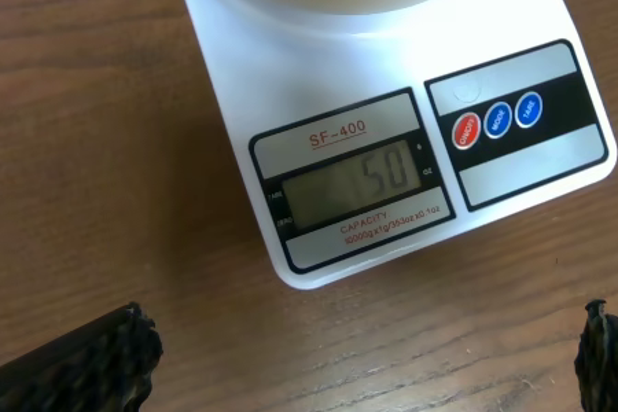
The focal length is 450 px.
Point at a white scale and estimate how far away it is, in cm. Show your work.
Pixel: (415, 114)
Opposite edges: (224, 121), (564, 3)
Size in pixels = √((564 - 224)² + (121 - 3)²) = 360 px
True size ≈ 14.7 cm
Depth = focal length × true size / size in pixels = 450 × 14.7 / 360 = 18.4 cm
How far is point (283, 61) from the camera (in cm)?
17.0
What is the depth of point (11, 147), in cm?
17.9
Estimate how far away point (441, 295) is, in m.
0.185
